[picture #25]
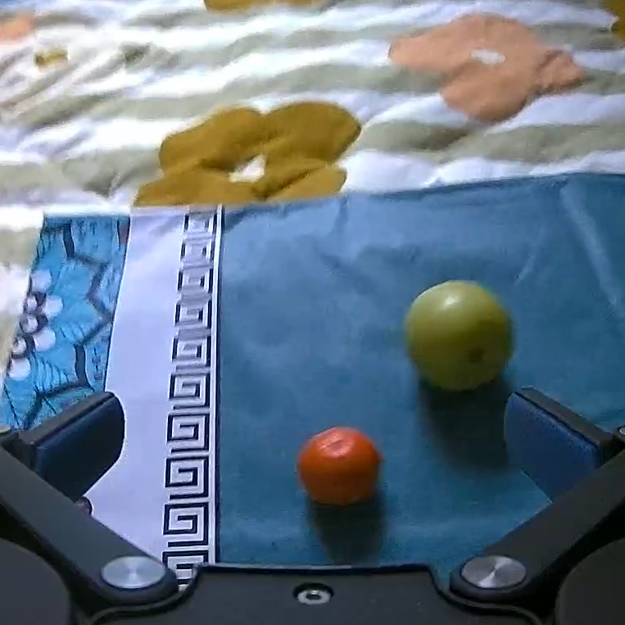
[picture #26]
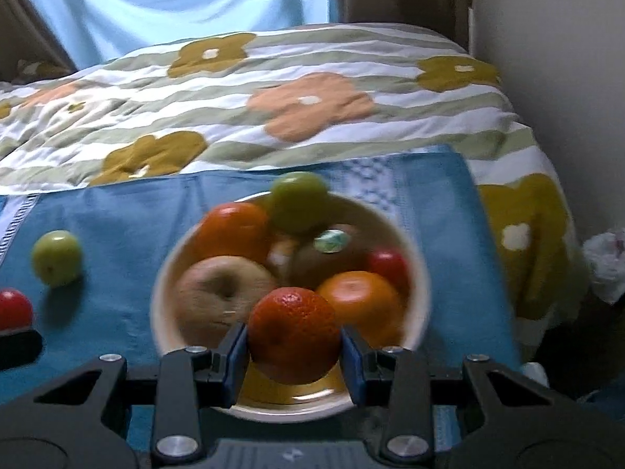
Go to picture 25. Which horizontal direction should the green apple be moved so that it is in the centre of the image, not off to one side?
Left
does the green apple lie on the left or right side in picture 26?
Left
